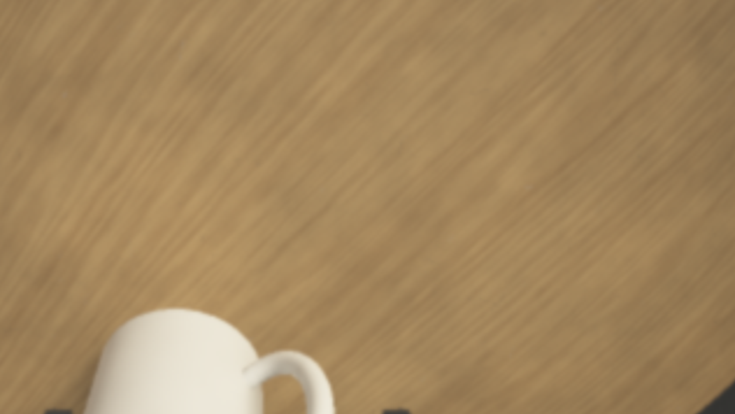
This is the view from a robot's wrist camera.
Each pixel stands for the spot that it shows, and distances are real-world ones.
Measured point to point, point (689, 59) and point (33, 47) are two hundred ninety millimetres apart.
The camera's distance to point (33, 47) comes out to two hundred one millimetres.
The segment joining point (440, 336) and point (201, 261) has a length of one hundred twenty-four millimetres.
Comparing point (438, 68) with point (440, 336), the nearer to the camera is point (438, 68).
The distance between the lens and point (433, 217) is two hundred sixty-five millimetres.
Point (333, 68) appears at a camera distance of two hundred thirty millimetres.
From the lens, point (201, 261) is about two hundred fifty-two millimetres away.
